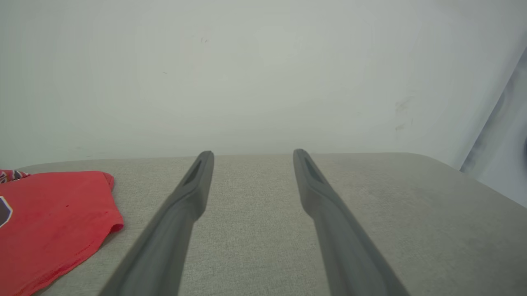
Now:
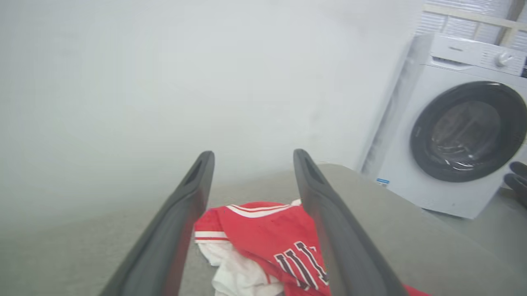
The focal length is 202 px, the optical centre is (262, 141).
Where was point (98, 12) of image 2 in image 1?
[205, 8]
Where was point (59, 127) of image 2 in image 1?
[174, 95]
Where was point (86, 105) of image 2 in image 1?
[193, 79]
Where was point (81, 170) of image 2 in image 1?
[185, 129]
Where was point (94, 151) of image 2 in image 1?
[195, 115]
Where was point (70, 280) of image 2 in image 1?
hidden
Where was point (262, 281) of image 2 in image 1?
hidden
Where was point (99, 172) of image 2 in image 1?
[196, 132]
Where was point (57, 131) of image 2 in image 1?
[173, 98]
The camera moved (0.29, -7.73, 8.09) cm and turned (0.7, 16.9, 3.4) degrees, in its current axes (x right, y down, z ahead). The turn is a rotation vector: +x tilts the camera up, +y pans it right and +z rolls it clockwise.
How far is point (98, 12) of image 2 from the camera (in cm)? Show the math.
Same point in image 1: (205, 8)
Lens distortion: too large to triangulate
Depth ≈ 35.8 cm
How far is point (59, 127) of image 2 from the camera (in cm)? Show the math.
Same point in image 1: (174, 95)
Lens distortion: too large to triangulate
Depth ≈ 39.2 cm
